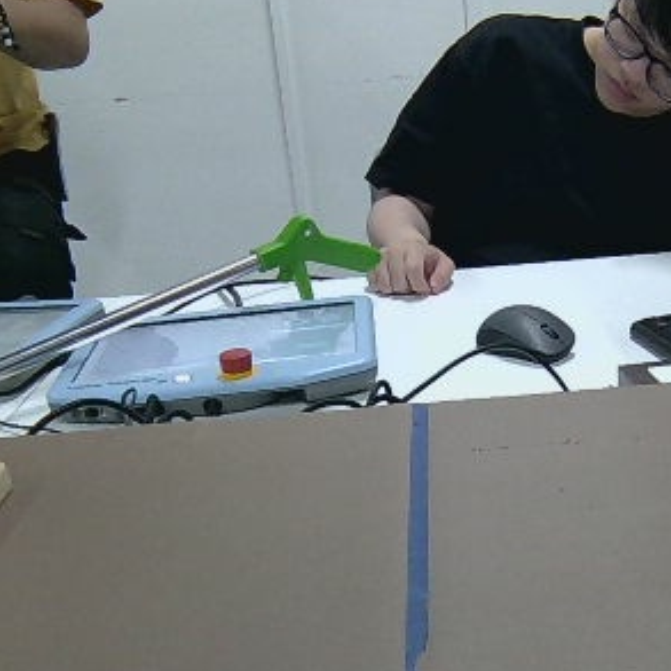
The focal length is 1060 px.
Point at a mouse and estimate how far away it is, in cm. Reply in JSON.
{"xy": [520, 326], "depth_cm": 102.6}
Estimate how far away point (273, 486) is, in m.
0.58
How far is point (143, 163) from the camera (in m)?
2.39
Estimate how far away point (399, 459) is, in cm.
60.4
